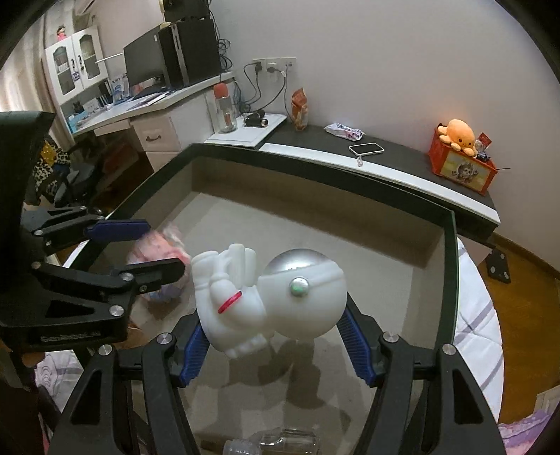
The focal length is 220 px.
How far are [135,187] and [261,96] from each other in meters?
1.319

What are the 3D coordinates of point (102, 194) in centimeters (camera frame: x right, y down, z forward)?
(-170.0, -35.5, 156.8)

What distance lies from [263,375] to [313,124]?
120.3cm

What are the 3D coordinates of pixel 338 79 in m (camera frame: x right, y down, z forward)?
(0.286, -0.731, 0.864)

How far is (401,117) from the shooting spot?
33.83 inches

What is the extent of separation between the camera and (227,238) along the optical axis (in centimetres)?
20.3

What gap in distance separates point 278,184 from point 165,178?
0.408 ft

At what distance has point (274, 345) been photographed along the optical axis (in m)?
0.136

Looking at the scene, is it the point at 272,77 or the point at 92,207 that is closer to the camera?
the point at 272,77

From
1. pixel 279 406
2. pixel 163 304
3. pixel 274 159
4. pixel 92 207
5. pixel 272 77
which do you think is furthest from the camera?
pixel 92 207

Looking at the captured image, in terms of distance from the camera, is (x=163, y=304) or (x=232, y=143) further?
(x=232, y=143)

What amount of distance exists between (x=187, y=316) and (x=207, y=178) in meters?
0.198

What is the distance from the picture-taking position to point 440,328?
0.307ft

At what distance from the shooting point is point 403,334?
13.0 centimetres

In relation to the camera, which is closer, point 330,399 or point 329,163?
point 330,399

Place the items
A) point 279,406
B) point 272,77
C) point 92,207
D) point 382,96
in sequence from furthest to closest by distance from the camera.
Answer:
point 92,207
point 272,77
point 382,96
point 279,406

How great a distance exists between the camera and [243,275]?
0.097 m

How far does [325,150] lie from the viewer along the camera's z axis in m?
0.906

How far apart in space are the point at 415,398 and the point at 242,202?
0.759ft

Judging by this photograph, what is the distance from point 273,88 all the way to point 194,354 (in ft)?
4.101

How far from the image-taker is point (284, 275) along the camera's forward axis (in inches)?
3.51

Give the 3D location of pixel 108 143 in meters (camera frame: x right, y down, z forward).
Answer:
(-1.690, -0.874, 1.544)

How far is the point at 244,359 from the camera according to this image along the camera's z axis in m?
0.131
